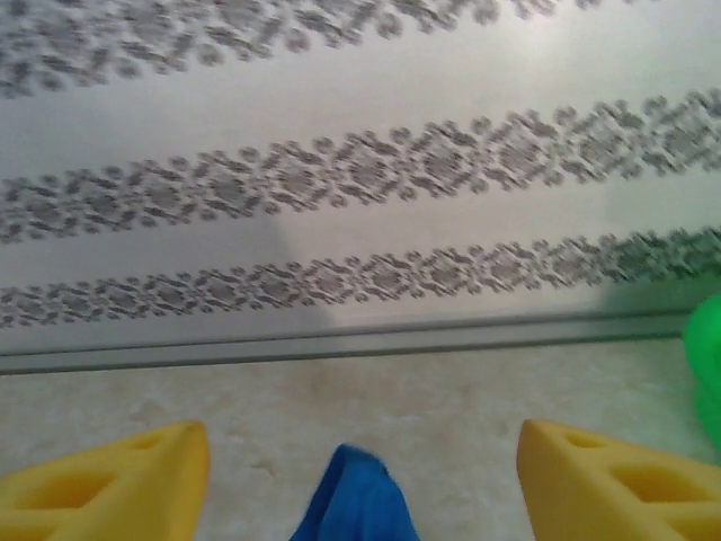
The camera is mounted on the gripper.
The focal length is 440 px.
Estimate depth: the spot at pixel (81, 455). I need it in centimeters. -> 7.4
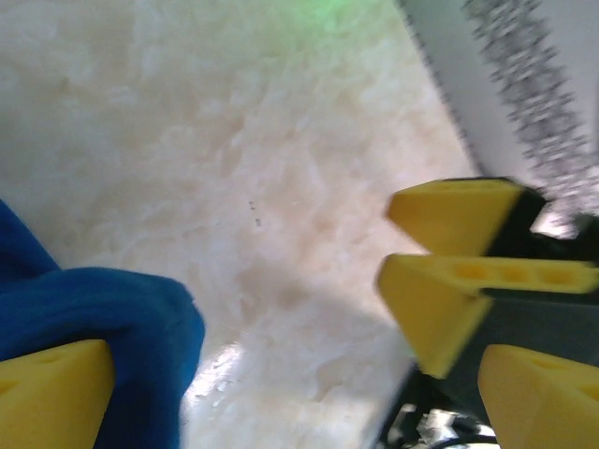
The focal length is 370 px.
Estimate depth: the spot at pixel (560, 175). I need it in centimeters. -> 49.7
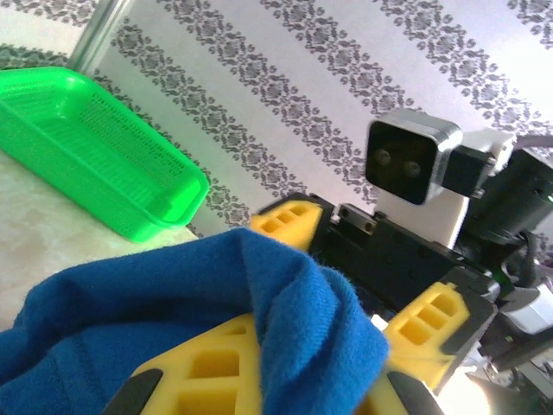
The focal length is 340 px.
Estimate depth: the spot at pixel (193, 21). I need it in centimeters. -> 67.5
